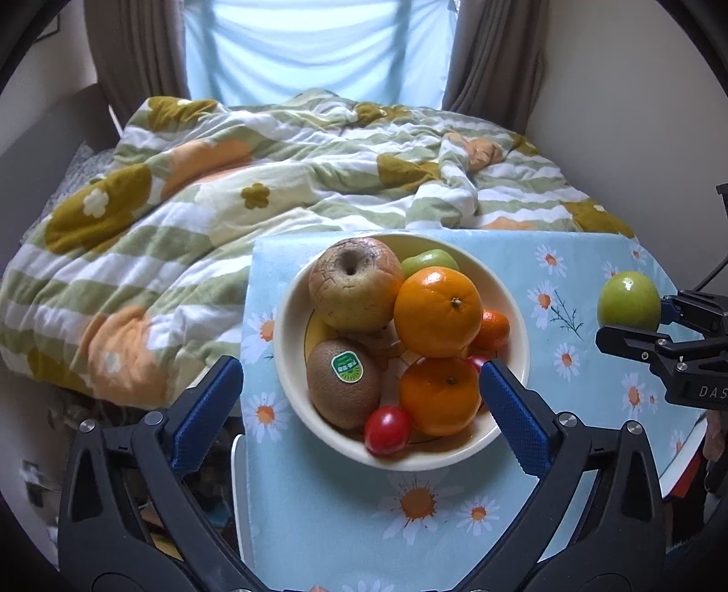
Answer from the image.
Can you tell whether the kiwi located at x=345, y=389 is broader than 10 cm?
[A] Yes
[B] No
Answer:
B
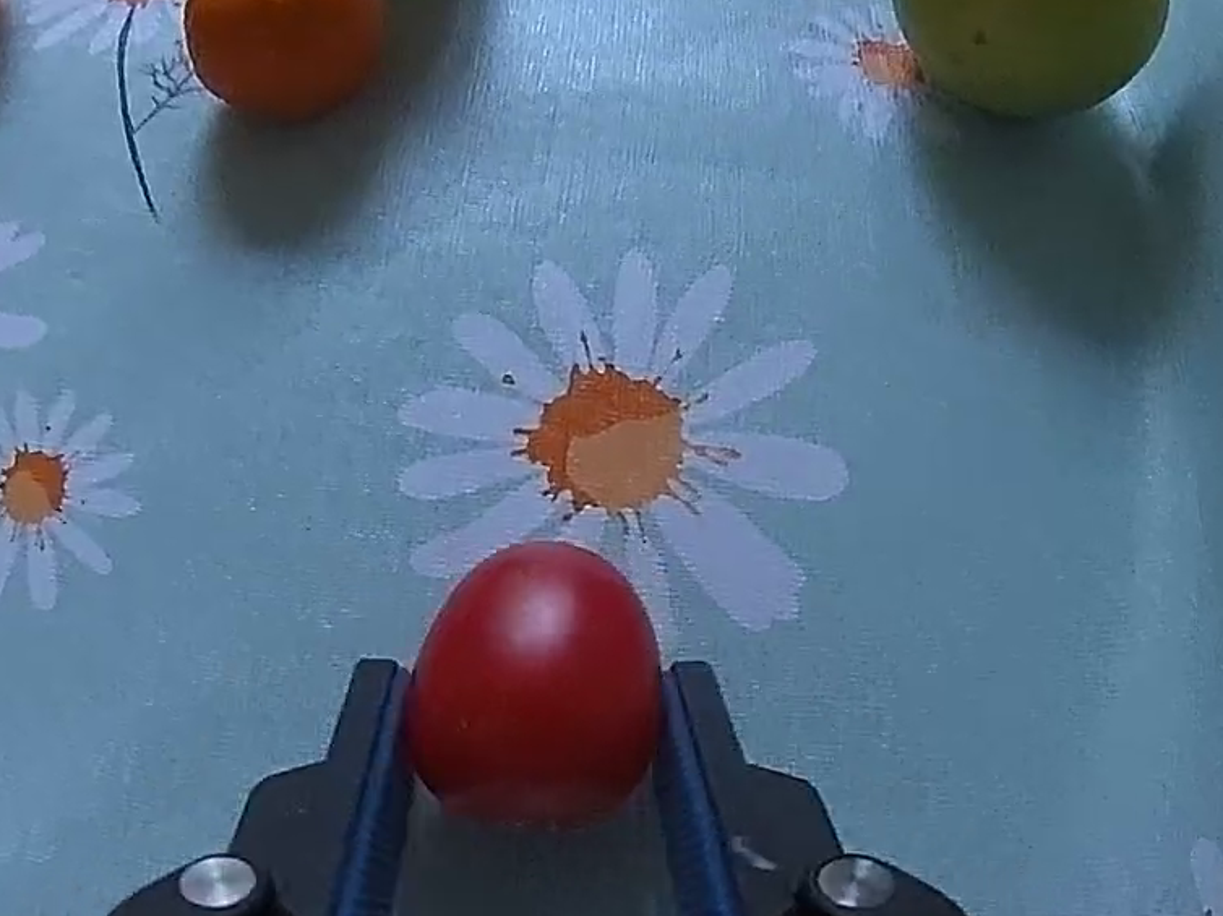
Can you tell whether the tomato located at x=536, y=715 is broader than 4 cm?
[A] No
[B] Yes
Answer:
A
